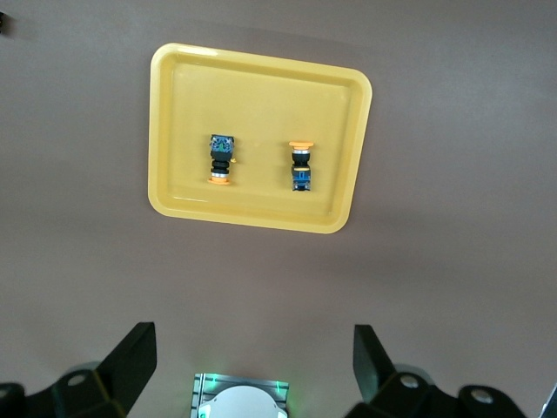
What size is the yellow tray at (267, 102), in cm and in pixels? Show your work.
Actual span ≈ 33.1 cm
Edges: (150, 126), (360, 154)
Span in pixels = √((360 - 150)² + (154 - 126)²) = 212 px
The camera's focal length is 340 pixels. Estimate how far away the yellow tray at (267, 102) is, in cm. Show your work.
Distance = focal length · actual span / span in pixels = 340 · 33.1 / 212 = 53.1 cm
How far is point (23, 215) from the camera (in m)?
0.576
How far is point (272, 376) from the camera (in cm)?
69.4
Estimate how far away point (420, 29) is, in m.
0.513
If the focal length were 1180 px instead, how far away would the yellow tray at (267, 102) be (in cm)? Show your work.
Distance = focal length · actual span / span in pixels = 1180 · 33.1 / 212 = 184.2 cm
